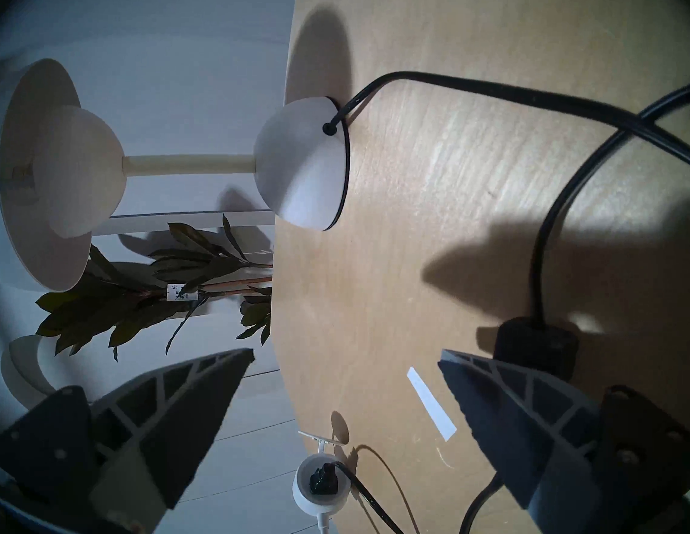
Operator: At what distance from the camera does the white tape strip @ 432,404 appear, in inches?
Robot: 6.3
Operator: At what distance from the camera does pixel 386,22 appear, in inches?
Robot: 6.3
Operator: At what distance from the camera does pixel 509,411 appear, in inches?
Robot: 2.8
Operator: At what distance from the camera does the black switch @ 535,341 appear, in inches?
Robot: 3.5
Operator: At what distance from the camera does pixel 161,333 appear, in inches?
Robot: 66.3
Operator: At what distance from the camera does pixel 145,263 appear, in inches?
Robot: 49.9
